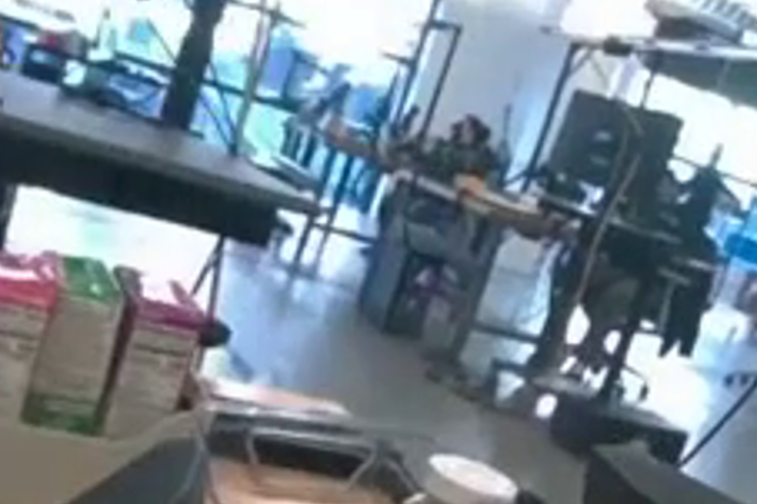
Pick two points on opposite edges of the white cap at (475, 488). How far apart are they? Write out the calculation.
True size: about 4.5 cm
Opposite edges: (424, 471), (516, 502)
Size in the image = sqrt((516 - 424)^2 + (502 - 471)^2) = 97 px
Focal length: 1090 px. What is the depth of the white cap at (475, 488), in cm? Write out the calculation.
Depth = focal length * true size / size in the image = 1090 * 4.5 / 97 = 50.6 cm
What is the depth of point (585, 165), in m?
4.46
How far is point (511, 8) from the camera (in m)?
5.10
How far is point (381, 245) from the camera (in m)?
5.08
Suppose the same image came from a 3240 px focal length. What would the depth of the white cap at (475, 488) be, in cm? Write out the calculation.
Depth = focal length * true size / size in the image = 3240 * 4.5 / 97 = 150.3 cm
